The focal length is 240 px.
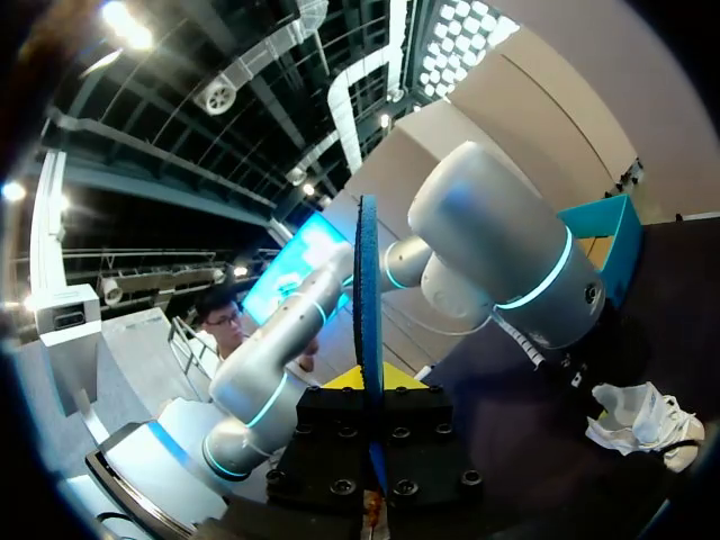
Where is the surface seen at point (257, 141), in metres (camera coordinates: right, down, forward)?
(-3.454, -3.949, 5.453)

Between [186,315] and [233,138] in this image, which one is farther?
[186,315]

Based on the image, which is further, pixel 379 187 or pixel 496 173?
pixel 379 187

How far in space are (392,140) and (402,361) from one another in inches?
77.02

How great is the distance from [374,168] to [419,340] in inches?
59.95

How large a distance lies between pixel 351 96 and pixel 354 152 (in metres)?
2.042

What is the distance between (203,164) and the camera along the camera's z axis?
4.589 m

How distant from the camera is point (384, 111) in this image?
21.258ft

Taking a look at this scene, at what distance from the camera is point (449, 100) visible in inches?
67.07

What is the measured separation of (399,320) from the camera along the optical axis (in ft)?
6.687

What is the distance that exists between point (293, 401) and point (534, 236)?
1.261 feet

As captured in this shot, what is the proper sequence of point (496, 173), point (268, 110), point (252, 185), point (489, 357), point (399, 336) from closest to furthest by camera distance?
1. point (496, 173)
2. point (489, 357)
3. point (399, 336)
4. point (268, 110)
5. point (252, 185)

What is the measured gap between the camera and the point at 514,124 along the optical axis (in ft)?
4.903

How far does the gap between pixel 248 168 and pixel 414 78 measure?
5.836 meters

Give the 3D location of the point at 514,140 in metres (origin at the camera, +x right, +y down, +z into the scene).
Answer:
(1.251, -1.232, 1.604)

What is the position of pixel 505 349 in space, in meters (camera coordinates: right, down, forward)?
(0.413, 0.231, 0.650)

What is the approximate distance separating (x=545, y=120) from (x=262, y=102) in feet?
19.358

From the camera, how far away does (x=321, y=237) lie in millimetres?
1702

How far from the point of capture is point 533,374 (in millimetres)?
474

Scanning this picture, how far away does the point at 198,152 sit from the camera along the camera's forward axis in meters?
4.170

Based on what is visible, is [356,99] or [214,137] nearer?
[214,137]

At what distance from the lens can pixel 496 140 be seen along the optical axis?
67.95 inches

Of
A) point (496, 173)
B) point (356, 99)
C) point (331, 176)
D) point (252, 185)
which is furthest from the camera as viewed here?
point (331, 176)
